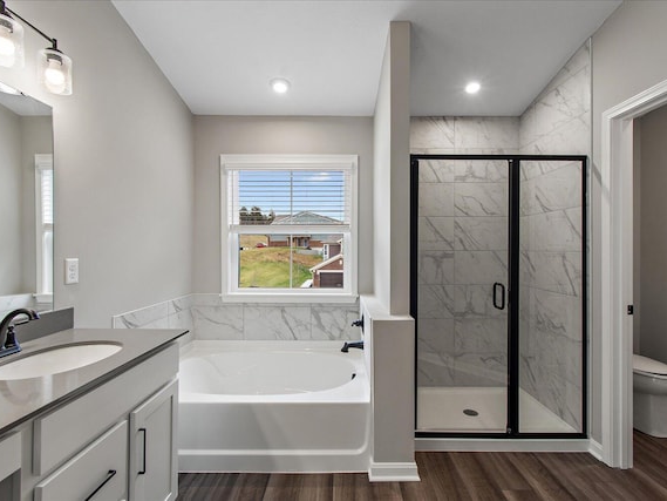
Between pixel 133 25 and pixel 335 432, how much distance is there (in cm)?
263

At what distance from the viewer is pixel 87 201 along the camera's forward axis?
69.6 inches

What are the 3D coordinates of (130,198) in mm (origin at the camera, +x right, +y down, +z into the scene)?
(-1208, -308, 2128)

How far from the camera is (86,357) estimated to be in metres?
1.36

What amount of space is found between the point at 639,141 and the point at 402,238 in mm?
2563

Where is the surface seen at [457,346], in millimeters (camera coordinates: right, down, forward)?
(960, 741, 2688)

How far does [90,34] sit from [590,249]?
3.01 meters

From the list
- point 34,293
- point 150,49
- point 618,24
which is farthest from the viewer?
point 150,49

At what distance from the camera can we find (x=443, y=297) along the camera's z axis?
8.69ft

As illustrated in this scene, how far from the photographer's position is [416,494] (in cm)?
179

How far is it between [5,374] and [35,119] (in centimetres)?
99

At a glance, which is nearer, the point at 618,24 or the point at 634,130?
the point at 618,24

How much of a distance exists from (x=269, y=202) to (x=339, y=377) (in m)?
1.62

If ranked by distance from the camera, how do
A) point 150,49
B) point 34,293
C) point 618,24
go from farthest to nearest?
point 150,49 > point 618,24 > point 34,293

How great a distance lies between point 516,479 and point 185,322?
2541 mm

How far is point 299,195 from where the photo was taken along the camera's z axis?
10.5ft

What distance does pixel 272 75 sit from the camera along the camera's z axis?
2.53 meters

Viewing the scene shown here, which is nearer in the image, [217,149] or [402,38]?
[402,38]

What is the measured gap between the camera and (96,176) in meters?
1.83

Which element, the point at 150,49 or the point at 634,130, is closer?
the point at 150,49

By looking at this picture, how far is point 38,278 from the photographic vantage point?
1455 millimetres

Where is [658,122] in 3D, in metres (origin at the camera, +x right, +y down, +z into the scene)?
(2.65, -1.04, 2.81)

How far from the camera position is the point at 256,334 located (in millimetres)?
3079
